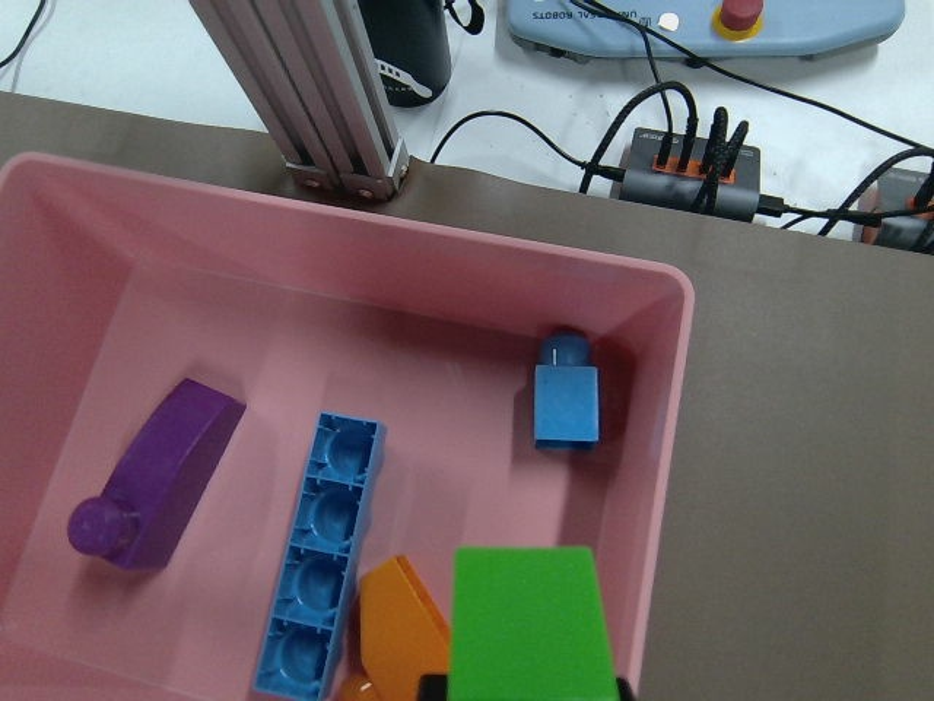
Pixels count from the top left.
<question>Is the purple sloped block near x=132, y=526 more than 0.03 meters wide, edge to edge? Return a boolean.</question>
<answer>True</answer>
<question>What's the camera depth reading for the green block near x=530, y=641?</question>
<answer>0.136 meters</answer>
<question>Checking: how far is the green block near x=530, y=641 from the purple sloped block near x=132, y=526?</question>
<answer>0.255 meters</answer>
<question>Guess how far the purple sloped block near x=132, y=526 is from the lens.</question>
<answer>0.322 meters</answer>
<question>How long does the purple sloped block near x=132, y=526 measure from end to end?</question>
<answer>0.096 meters</answer>
